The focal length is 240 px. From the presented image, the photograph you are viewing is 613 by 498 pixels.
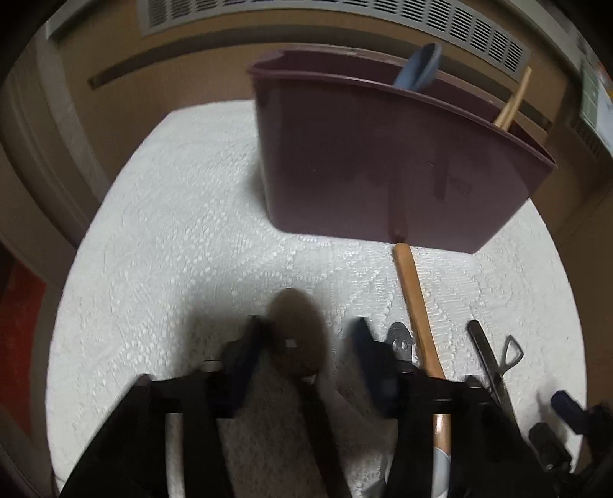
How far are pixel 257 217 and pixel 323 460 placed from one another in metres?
0.155

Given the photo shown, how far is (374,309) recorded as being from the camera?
0.130 metres

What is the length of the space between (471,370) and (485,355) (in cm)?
1.5

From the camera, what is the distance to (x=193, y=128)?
231mm

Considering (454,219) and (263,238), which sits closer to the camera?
(454,219)

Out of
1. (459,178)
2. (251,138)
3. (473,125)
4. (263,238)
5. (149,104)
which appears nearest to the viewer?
(473,125)

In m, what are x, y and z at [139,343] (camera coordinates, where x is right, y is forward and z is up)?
(-0.100, 0.107, -0.050)

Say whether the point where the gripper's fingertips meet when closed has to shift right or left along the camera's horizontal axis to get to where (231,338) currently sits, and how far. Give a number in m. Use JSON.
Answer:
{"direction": "left", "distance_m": 0.040}

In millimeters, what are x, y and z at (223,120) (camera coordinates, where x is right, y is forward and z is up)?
(-103, 240, 170)

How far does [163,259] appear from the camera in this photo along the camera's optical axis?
0.451 feet

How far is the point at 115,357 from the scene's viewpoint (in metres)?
0.100

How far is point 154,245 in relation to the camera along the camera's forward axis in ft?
0.467

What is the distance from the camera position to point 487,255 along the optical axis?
158mm

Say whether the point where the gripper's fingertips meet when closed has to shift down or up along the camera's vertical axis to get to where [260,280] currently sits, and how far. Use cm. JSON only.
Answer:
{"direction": "up", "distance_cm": 2.2}

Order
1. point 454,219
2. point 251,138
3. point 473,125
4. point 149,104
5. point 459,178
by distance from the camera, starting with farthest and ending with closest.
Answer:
point 149,104 → point 251,138 → point 454,219 → point 459,178 → point 473,125

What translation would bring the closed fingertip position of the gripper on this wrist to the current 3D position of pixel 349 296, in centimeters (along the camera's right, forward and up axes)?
(2.4, 0.3, 1.3)

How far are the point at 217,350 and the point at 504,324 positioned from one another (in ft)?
0.645

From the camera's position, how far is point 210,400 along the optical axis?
6.1cm

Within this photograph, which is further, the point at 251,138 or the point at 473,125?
the point at 251,138

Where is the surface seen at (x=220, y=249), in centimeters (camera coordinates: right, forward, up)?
(-5.6, 14.4, 0.6)

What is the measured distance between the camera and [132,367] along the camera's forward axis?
99 millimetres

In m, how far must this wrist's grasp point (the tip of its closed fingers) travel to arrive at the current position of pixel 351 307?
0.026

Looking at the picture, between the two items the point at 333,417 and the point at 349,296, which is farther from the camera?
the point at 349,296

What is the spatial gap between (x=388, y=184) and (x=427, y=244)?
6.2 cm

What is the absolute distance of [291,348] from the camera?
11.6cm

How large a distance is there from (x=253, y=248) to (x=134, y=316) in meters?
0.091

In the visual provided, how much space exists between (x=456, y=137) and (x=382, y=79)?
0.077 m
